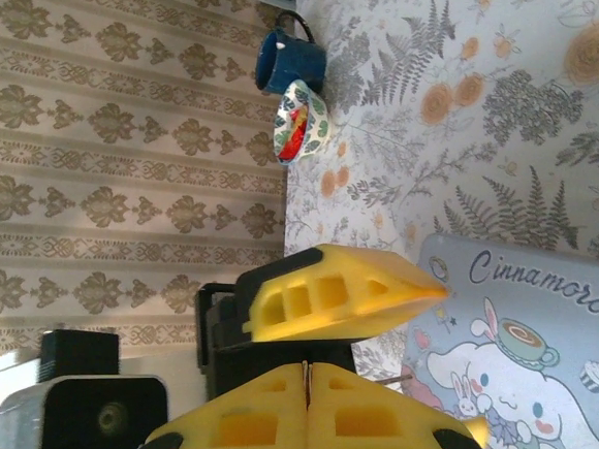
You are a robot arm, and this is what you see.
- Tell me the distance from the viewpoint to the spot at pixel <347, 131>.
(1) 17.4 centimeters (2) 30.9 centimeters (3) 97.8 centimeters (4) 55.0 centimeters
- 4
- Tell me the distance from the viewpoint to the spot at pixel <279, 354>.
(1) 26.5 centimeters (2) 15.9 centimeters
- 2
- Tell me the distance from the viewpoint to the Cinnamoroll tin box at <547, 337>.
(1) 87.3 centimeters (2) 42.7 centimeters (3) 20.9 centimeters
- 3
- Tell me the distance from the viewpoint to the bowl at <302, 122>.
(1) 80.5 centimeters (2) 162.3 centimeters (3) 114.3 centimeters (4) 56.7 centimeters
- 4
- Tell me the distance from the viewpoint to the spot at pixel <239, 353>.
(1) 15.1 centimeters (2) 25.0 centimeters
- 1
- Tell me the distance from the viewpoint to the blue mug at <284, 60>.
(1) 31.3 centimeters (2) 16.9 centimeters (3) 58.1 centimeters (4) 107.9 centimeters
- 3
